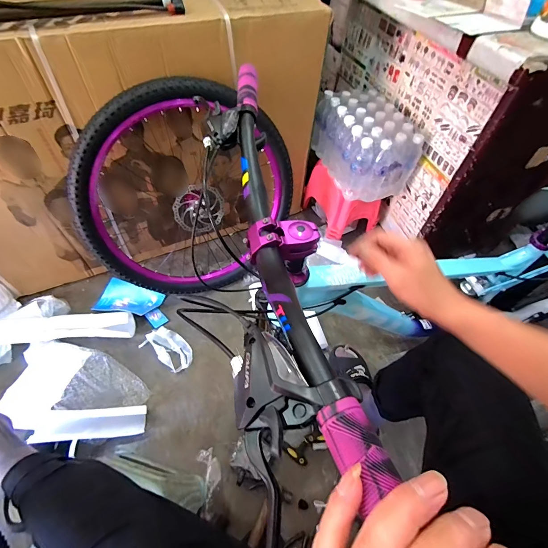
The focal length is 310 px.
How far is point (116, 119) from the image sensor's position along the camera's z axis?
738mm

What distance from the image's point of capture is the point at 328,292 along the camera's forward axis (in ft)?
1.615

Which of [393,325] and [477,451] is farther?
[393,325]

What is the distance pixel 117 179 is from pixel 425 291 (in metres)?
0.838

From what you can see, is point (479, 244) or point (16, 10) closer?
point (16, 10)

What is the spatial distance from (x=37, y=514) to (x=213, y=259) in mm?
760

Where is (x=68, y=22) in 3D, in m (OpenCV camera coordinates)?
(-0.455, -0.559, 0.689)

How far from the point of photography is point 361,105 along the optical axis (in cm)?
105.0

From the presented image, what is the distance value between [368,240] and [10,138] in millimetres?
838

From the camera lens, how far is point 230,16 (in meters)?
0.740

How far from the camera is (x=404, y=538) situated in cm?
14.6

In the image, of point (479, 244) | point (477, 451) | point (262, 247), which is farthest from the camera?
point (479, 244)

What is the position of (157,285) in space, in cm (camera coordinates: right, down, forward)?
(-38.9, 4.0, 103.9)

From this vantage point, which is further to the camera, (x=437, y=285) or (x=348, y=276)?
(x=348, y=276)

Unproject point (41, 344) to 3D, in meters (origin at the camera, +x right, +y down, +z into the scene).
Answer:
(-0.714, 0.216, 0.952)

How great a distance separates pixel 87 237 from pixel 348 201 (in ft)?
2.753

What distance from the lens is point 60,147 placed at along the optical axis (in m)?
0.785

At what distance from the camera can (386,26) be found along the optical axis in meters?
1.049

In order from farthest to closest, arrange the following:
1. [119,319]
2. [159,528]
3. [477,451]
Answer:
1. [119,319]
2. [159,528]
3. [477,451]

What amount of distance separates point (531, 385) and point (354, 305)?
10.97 inches

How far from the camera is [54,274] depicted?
1.078m

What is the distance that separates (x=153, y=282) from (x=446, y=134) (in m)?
1.022

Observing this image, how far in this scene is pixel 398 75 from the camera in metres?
1.055
